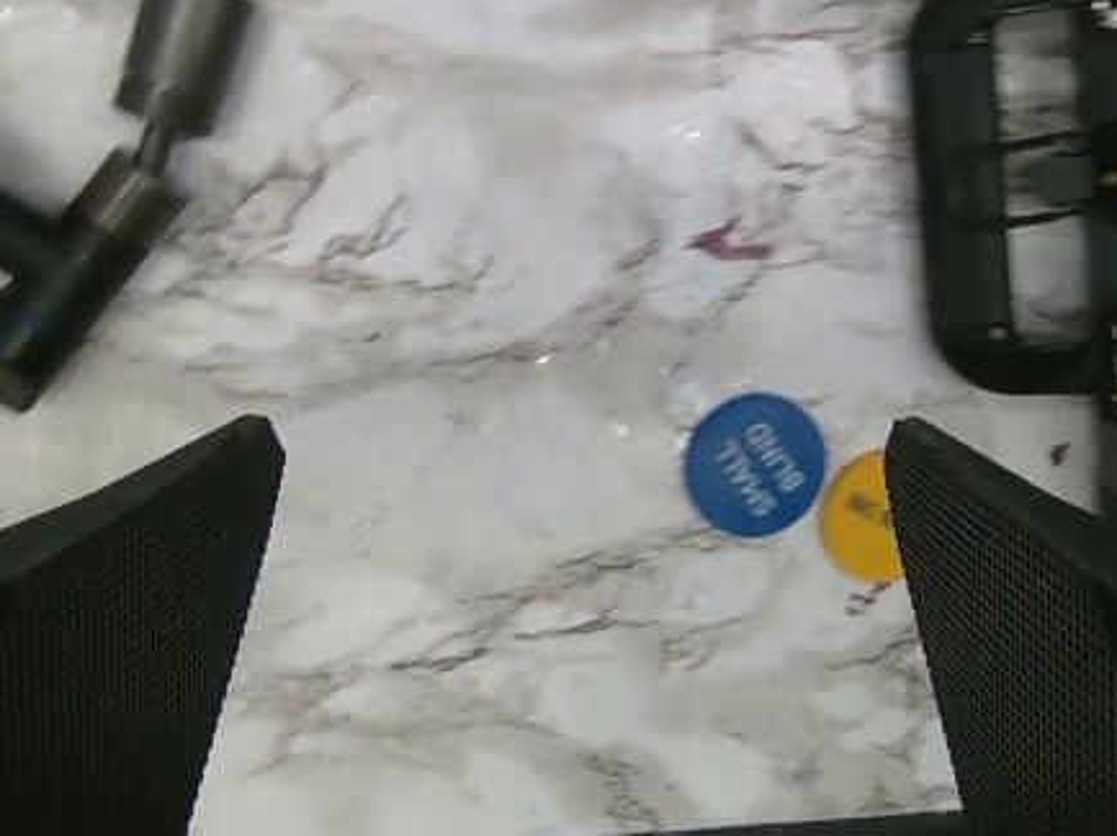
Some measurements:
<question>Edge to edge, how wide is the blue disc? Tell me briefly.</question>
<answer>About 1.9 in across.</answer>
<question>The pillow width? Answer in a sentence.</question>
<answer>I don't see the pillow anywhere in the frame.</answer>
